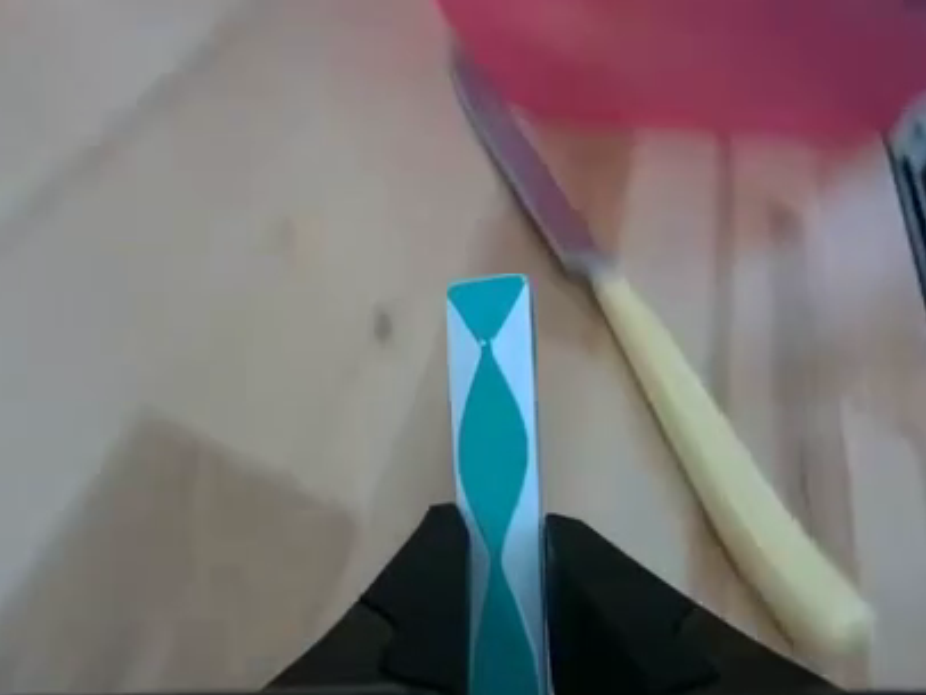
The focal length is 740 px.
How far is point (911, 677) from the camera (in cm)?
18.0
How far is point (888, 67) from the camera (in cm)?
30.2
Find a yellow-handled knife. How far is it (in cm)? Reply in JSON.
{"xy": [810, 595], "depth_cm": 17.2}
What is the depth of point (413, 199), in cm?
20.0
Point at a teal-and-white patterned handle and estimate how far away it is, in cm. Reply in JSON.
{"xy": [491, 320], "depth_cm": 9.4}
